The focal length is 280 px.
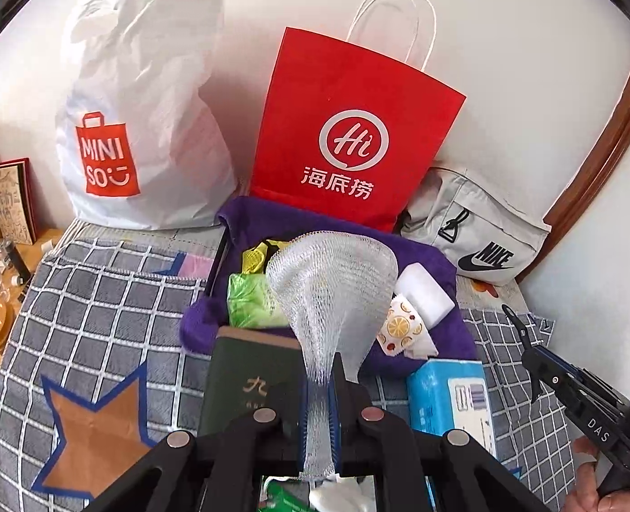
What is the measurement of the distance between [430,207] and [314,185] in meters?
0.194

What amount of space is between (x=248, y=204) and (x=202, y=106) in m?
0.154

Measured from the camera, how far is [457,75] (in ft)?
1.128

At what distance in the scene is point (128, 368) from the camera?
209mm

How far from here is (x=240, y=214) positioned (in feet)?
1.157

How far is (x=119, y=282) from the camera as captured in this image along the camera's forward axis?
0.264 meters

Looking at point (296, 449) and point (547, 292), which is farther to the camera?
point (547, 292)

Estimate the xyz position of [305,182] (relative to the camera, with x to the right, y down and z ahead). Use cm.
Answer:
(-1.3, -9.9, 36.4)

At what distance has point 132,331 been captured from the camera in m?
0.234

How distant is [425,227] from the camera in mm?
434

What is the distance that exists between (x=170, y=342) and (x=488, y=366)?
1.422 feet

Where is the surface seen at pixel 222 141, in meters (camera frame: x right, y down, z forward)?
(-0.113, -0.145, 0.312)

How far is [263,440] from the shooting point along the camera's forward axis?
59 millimetres

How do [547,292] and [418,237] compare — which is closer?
[418,237]

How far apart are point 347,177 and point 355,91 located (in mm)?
118

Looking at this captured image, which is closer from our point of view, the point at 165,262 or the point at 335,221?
the point at 165,262

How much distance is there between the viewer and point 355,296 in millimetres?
113

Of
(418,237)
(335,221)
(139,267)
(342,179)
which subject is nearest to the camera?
(139,267)

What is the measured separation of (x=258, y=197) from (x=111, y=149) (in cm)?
21.5

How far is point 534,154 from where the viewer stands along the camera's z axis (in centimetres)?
43.8

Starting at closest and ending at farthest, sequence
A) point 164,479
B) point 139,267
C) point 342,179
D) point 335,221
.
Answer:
point 164,479 → point 139,267 → point 342,179 → point 335,221

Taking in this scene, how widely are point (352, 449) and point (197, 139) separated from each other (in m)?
0.300

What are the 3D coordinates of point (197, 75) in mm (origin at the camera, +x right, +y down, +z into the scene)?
(-106, -171, 200)
